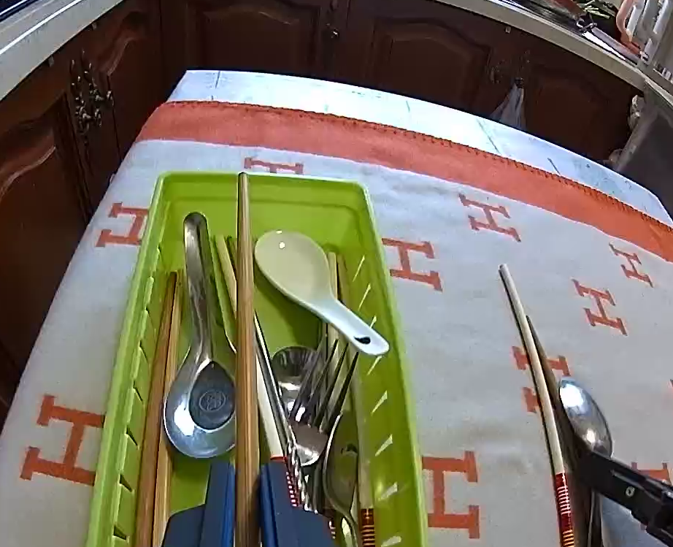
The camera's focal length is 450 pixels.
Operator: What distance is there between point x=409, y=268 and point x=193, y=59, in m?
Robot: About 0.778m, straight-line.
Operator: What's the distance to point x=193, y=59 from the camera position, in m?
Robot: About 0.835m from the camera.
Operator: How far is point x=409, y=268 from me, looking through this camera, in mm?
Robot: About 291mm.
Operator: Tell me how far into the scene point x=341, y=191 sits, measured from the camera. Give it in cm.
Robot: It's 26.2cm away.
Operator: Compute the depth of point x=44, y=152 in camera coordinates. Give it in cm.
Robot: I'd estimate 39.4cm.
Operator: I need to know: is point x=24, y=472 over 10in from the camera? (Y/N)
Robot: N
